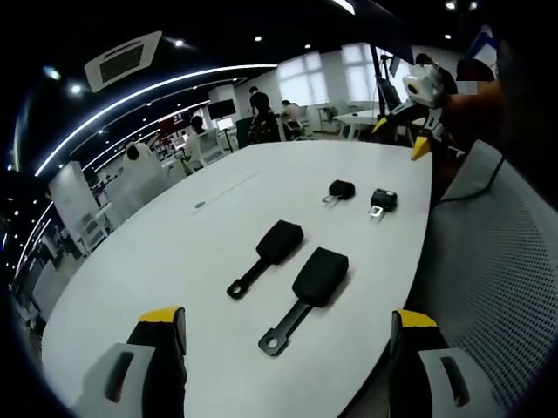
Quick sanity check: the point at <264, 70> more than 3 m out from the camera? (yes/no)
Yes
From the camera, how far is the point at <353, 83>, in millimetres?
Approximately 3207 mm
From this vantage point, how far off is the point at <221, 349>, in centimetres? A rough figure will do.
Approximately 19 cm
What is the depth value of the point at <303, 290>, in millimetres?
Approximately 218 mm
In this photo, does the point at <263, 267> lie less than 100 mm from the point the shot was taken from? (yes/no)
No
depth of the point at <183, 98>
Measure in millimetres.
Approximately 4582 mm
